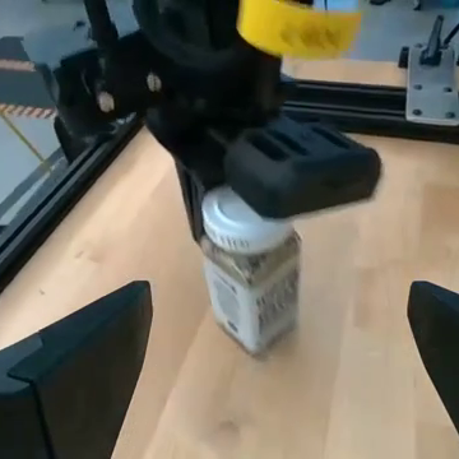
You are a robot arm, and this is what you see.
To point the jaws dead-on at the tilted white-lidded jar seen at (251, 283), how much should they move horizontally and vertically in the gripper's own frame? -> 0.01 m left, 0.04 m down
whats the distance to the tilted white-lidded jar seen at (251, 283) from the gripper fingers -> 0.10 m
